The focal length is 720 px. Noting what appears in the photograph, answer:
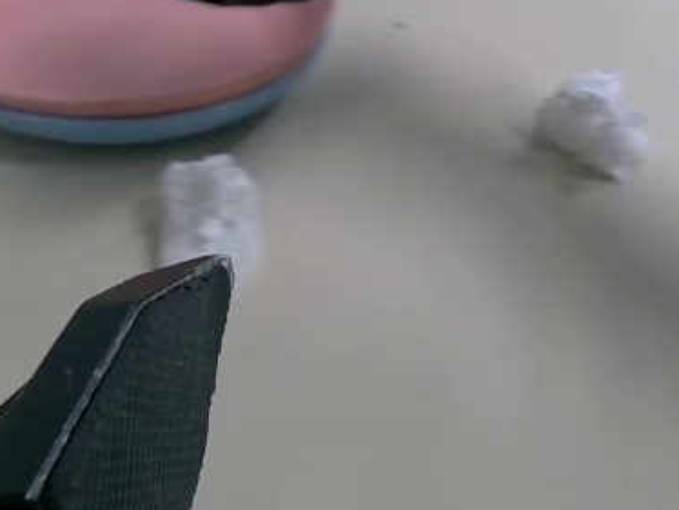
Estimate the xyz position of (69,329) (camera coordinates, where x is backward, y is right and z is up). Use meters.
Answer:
(-0.075, -0.027, -0.007)

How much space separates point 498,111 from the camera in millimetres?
344

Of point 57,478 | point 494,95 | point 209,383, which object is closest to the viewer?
point 57,478

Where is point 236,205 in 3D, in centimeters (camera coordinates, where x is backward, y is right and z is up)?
(-25.3, -3.5, 1.7)

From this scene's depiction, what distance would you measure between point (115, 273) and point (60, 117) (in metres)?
0.066

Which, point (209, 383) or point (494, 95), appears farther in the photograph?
point (494, 95)

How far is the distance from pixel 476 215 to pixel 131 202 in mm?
135

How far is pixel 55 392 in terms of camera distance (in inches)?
2.63

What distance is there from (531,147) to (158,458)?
0.279m

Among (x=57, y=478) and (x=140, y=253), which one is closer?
(x=57, y=478)

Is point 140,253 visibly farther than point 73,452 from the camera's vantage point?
Yes

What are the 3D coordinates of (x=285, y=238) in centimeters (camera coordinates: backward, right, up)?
(-27.3, -2.0, 0.6)

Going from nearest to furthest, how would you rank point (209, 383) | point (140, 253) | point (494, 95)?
point (209, 383)
point (140, 253)
point (494, 95)

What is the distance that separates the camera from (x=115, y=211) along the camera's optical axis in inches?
10.98

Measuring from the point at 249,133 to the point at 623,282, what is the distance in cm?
16.9

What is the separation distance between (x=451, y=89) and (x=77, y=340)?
1.006ft

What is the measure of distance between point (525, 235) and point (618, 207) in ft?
0.164

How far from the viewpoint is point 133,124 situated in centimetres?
28.3

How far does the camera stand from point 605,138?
313 mm

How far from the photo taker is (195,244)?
0.245 metres

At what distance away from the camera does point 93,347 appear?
71 mm

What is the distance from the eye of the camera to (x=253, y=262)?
0.260m

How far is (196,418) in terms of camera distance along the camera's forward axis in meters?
0.089
